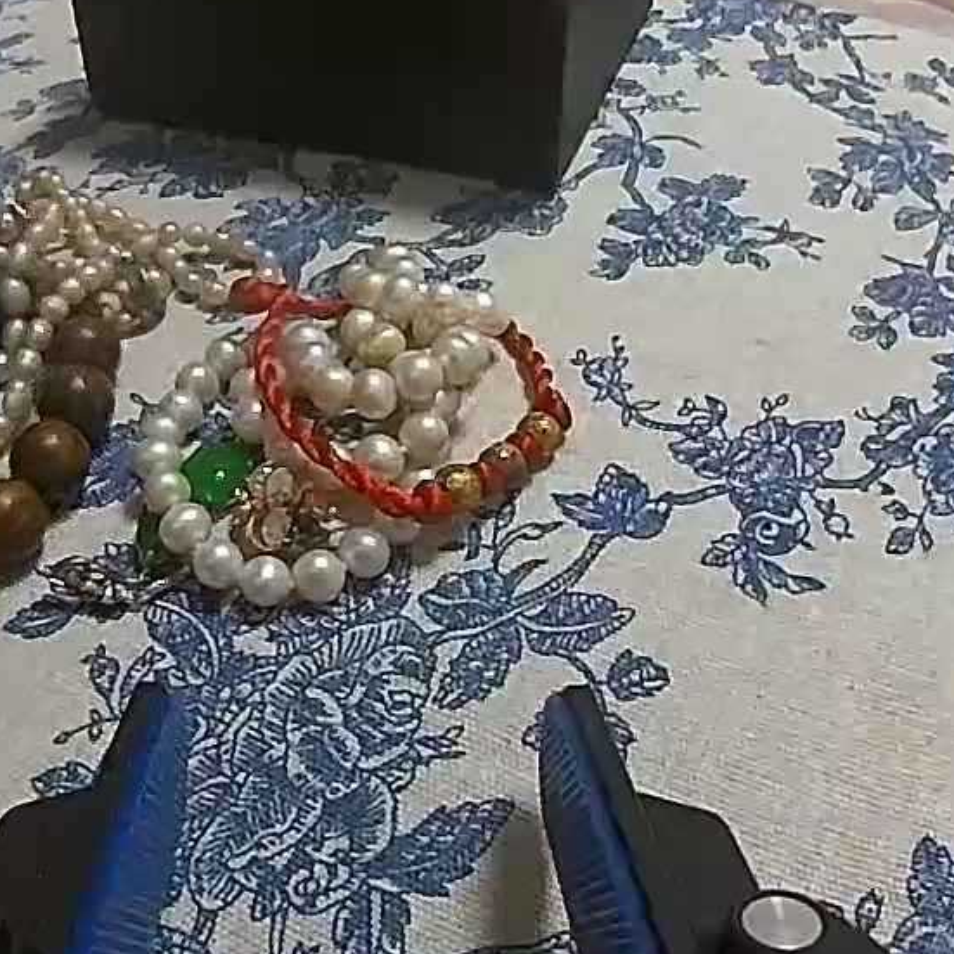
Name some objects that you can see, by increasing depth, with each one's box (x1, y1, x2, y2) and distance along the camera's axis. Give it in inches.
red braided bracelet: [229, 277, 571, 523]; 6.6 in
white pearl bracelet: [132, 246, 502, 609]; 6.8 in

